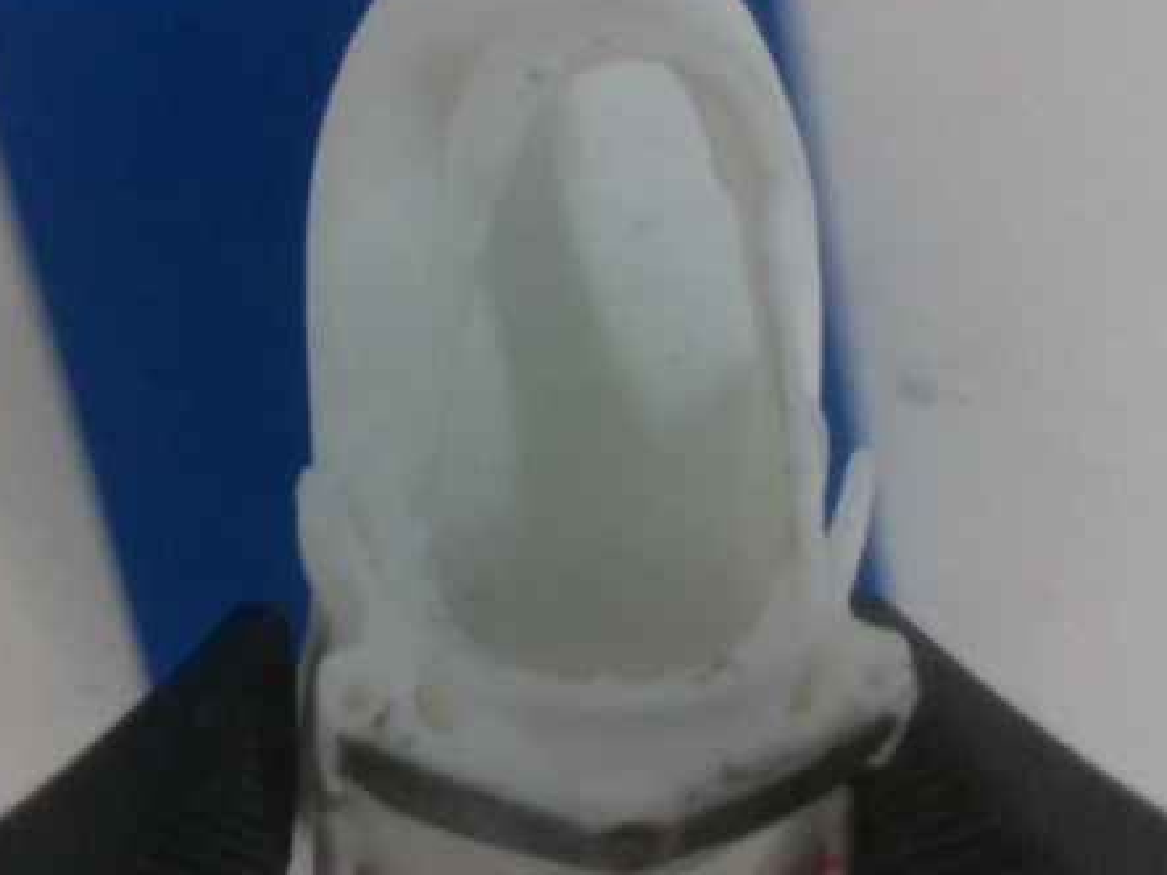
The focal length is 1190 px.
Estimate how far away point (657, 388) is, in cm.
13.1
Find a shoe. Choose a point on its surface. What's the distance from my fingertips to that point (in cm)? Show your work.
Where the fingertips would meet: pixel (566, 693), depth ≈ 11.9 cm
Shoe: pixel (607, 694), depth ≈ 11.6 cm
Forward = object depth - fingertip depth = 11.6 - 11.9 = -0.3 cm
Right of the fingertips ≈ 0.4 cm
Down from the fingertips ≈ -0.1 cm
Distance = √(forward² + right² + down²) = √((-0.3)² + 0.4² + (-0.1)²) = 0.5 cm
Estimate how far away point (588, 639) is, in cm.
12.6
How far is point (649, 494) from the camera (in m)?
0.131
